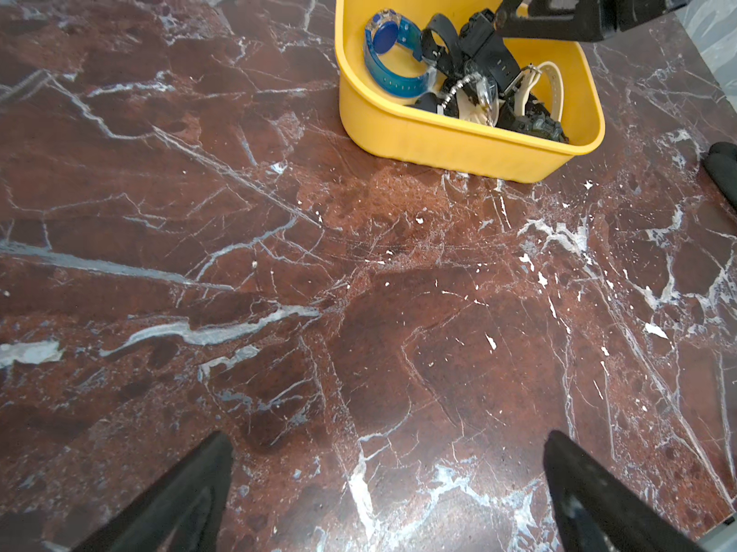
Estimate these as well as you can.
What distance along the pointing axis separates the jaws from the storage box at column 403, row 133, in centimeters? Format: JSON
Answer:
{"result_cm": 19.8}
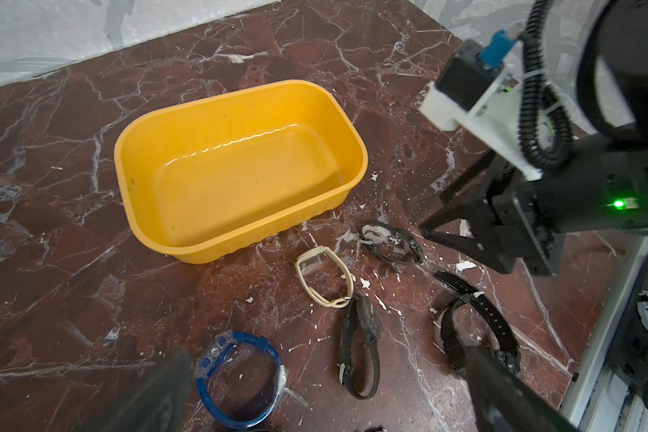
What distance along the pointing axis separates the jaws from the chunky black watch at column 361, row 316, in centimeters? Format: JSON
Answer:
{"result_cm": 12.6}
